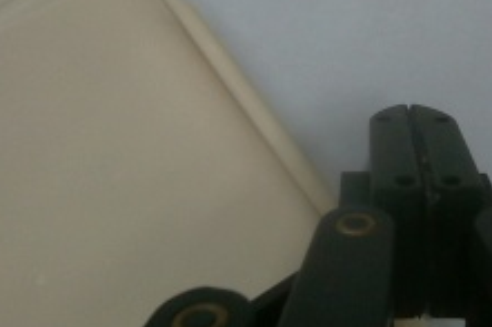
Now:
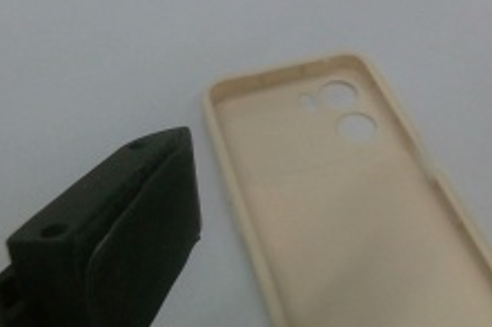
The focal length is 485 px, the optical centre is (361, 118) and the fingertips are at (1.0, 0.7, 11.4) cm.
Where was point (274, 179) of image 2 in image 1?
out of view
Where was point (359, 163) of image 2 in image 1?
[38, 7]
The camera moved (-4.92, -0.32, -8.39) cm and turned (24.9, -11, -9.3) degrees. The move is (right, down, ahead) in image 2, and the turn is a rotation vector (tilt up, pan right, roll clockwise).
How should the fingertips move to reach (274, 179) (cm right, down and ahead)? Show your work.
Match in image 1: out of view, so can't triangulate
Depth ~ 19.7 cm
Right of the camera = (x - centre x) * depth / focal length = (274 - 361) * 19.7 / 485 = -3.5 cm
Down from the camera = (y - centre y) * depth / focal length = (179 - 118) * 19.7 / 485 = 2.5 cm
From the fingertips = (right, down, depth) - fingertips = (-3.5, 2.5, 19.7) - (1.0, 0.7, 11.4) = (-4.5, 1.8, 8.3) cm
Between the fingers? no
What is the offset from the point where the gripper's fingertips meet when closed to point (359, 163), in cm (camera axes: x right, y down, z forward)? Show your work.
Match in image 1: (38, 7)
Lens distortion: small
With the camera's turn undone = (38, 7) rotated by (-24.9, 11, 9.3) degrees = (167, 183)
Parallax in x = 167 - 359 = -192 px
Pixels from centre = 167 - 361 = -194 px
Depth = (focal length * move right - pixels from centre * move ahead) / parallax = (485 * (-4.92) - (-194) * (-8.39)) / (-192) = (-2386.2 - 1627.66) / (-192) = -4013.86 / (-192) = 20.9 cm
Right of the camera = (x - centre x) * depth / focal length = (359 - 361) * 20.9 / 485 = -0.1 cm
Down from the camera = (y - centre y) * depth / focal length = (163 - 118) * 20.9 / 485 = 1.9 cm
From the fingertips = (right, down, depth) - fingertips = (-0.1, 1.9, 20.9) - (1.0, 0.7, 11.4) = (-1.1, 1.2, 9.5) cm
Between the fingers? no
